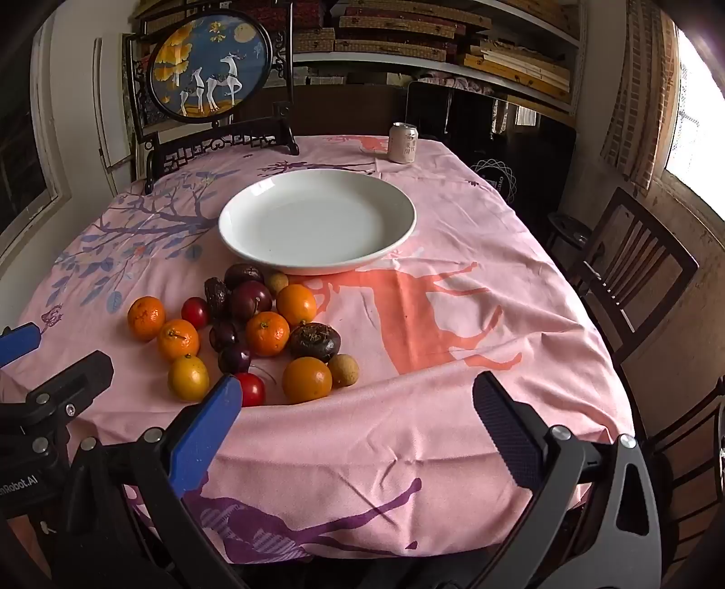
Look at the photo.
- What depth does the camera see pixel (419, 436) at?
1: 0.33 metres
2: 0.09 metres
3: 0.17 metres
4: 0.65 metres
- 3
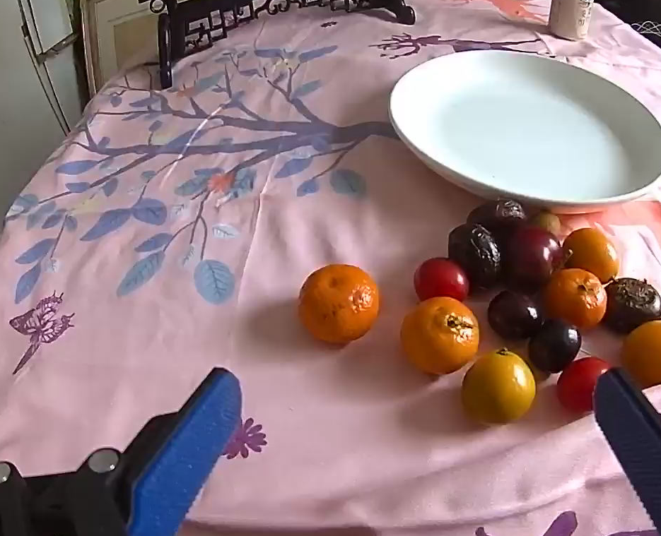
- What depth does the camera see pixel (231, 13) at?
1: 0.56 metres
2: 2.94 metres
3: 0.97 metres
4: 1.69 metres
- 1
